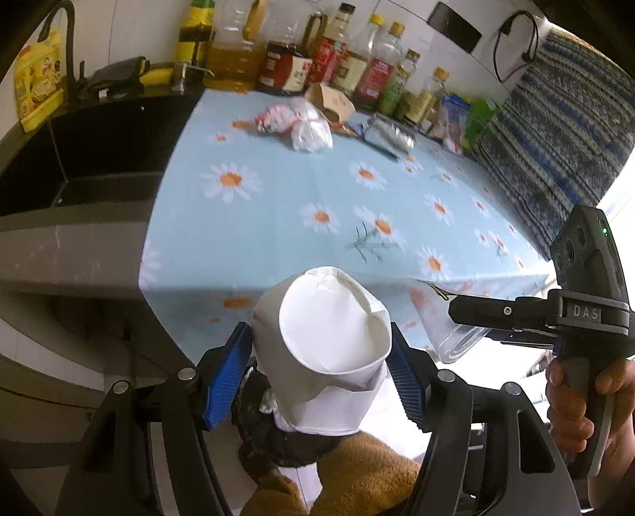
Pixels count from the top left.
1. Is the brown paper cup at 329,101 or the point at 255,465 the nearer one?
brown paper cup at 329,101
2. What is the distance between the camera and the black trash bin at 277,441, in centimetres? Digits only.
42.6
3. how much behind the daisy tablecloth at 298,206 is the foil bag at 389,132
[centimetres] Digits only.
11.2
4. How far apart are the daisy tablecloth at 298,206 and the point at 492,362 in real space, point to point, in centimetres? Digits only.
176.2
